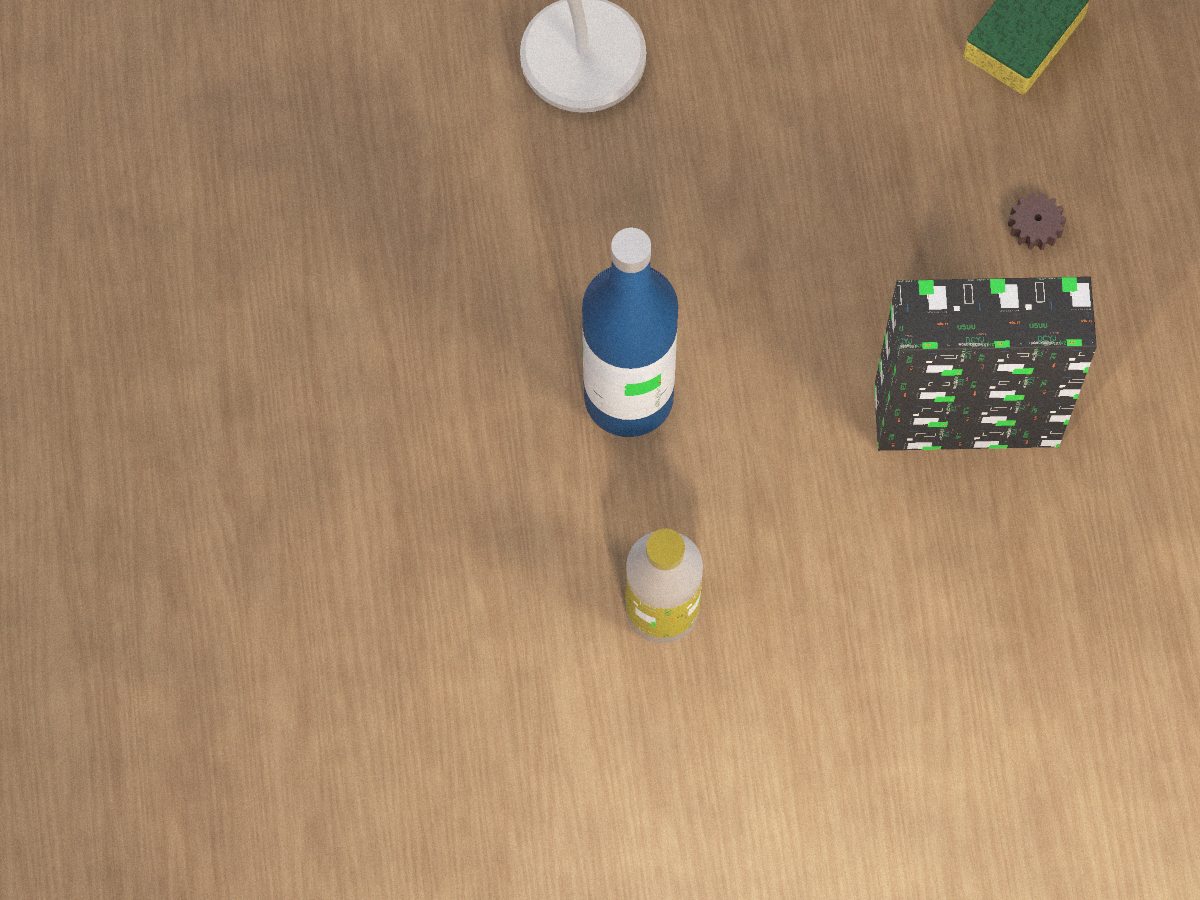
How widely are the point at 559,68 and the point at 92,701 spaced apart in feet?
2.24

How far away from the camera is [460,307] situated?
2.64 meters

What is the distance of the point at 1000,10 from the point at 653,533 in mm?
620

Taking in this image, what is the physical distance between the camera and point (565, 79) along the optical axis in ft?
8.85

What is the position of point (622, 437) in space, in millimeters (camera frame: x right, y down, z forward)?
(19, -11, 2598)

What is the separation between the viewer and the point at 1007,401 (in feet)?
8.18

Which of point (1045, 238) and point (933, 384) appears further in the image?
point (1045, 238)

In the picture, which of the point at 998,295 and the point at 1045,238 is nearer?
the point at 998,295

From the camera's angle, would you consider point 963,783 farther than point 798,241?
No

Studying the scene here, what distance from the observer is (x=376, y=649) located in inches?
99.67

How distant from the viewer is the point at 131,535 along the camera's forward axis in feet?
8.42

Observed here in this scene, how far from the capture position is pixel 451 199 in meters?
2.68

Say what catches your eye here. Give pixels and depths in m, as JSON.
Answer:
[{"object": "box", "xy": [983, 362], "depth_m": 2.416}]

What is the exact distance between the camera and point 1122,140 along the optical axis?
269.6 centimetres

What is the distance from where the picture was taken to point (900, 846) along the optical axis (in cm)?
247.1

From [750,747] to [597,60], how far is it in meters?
0.63

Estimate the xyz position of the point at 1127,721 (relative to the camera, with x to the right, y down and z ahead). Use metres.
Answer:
(0.428, 0.220, 2.508)

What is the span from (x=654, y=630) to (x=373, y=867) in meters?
0.29
